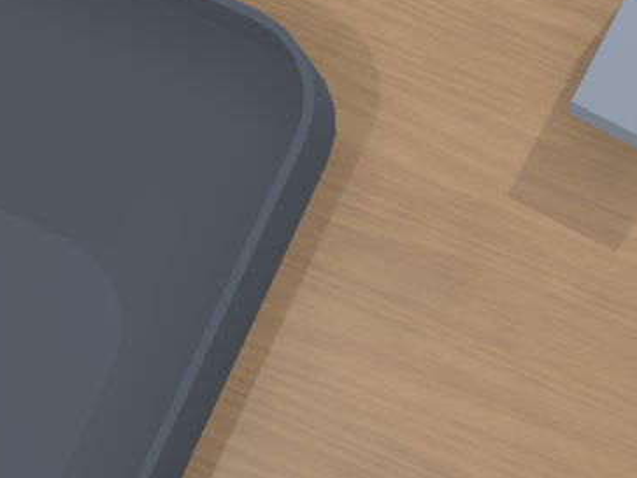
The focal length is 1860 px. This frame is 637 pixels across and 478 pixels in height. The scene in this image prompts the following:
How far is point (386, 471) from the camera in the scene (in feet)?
2.661

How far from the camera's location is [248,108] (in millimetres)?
826

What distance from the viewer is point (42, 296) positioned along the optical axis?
83.0cm

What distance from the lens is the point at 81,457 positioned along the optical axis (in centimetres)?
82.3

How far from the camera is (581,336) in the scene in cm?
80.6

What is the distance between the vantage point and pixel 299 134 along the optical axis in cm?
74.1

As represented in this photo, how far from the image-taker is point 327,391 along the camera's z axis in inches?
32.14
